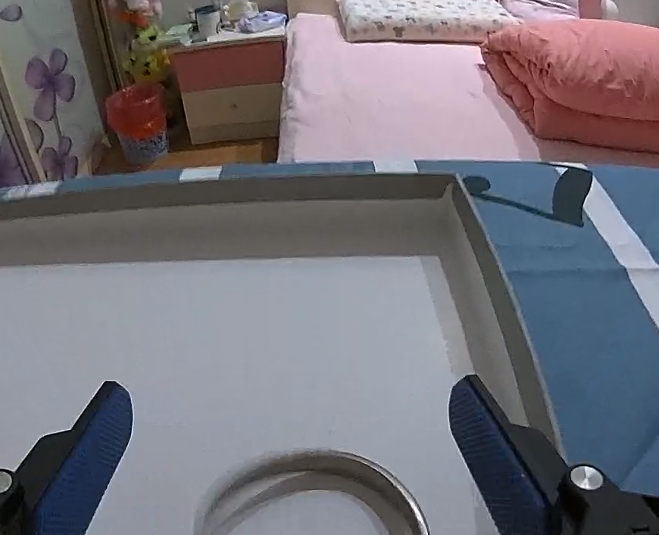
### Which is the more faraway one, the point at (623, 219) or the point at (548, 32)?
It's the point at (548, 32).

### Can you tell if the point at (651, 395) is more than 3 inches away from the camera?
yes

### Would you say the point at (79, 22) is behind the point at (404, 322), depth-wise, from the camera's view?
yes

